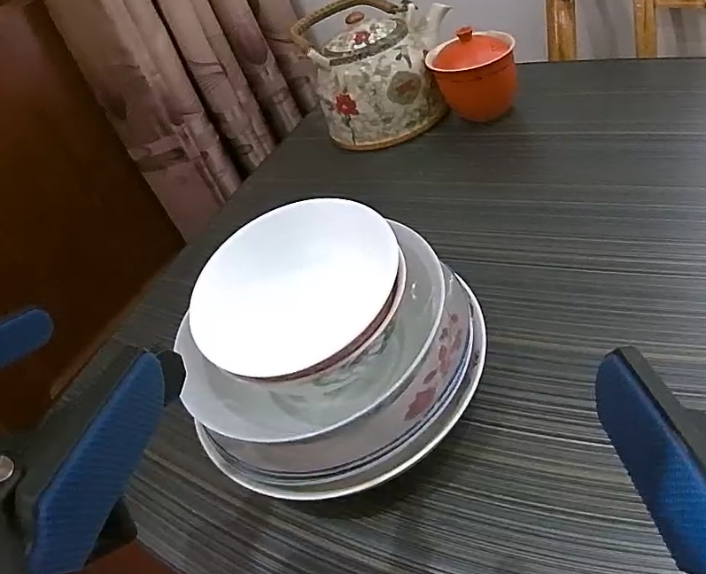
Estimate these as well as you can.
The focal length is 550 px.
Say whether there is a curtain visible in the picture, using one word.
Yes

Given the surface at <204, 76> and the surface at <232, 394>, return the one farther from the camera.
surface at <204, 76>

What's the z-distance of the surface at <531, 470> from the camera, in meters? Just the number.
0.261

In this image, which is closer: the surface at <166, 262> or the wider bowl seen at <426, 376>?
wider bowl seen at <426, 376>

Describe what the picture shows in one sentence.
A stack of bowls and dishes sits on a dark striped table between blue gripper fingers, with a floral teapot and an orange lidded cup behind it.

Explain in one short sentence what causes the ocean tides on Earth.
Ocean tides are caused mainly by the gravitational pull of the Moon, with a smaller effect from the Sun.

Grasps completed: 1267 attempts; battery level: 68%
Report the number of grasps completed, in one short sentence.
The number of grasps completed is 1267 attempts.

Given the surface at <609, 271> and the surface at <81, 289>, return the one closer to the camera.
surface at <609, 271>

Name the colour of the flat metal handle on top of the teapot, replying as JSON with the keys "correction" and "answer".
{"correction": "The teapot's handle is not flat metal; it is an arched, woven-looking handle.", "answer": "brown"}

